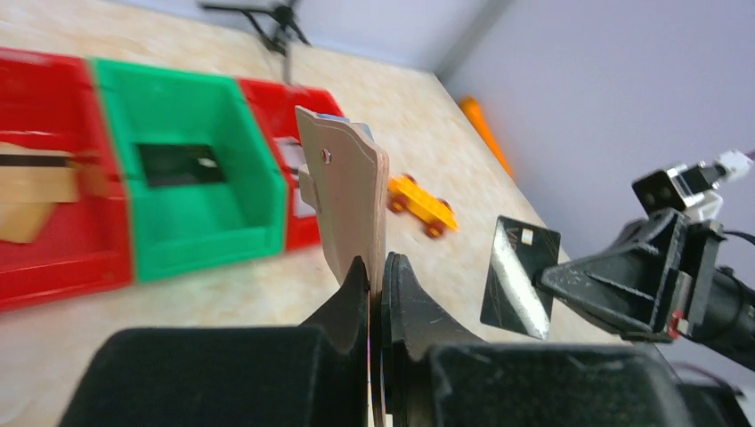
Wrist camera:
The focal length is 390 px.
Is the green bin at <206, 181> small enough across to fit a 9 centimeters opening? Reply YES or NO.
NO
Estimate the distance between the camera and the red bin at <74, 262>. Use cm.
about 24.7 centimeters
